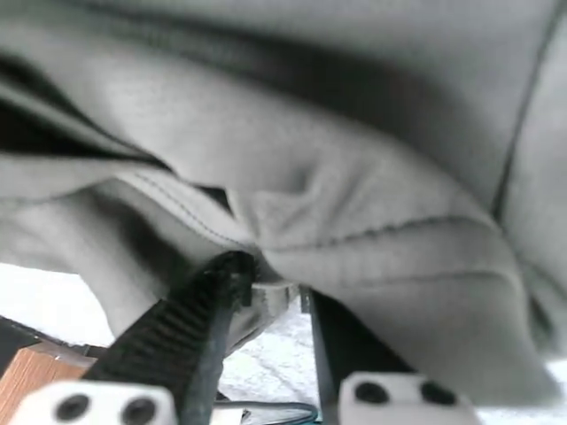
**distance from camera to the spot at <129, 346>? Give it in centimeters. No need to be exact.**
9

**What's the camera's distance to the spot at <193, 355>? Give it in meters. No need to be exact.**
0.09

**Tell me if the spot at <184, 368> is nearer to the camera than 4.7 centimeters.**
No

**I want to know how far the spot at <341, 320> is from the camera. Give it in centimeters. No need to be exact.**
10

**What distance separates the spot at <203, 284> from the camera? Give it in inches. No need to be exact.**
4

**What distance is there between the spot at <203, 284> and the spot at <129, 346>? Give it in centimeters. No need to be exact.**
3

